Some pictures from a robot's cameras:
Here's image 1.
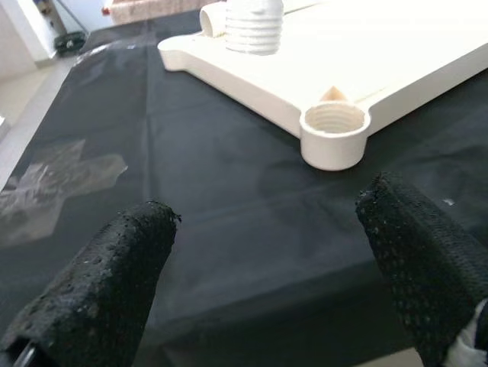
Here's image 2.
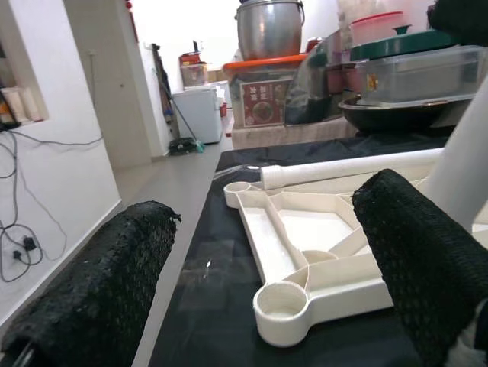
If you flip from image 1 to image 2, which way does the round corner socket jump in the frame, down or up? Down.
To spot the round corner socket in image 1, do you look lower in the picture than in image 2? No.
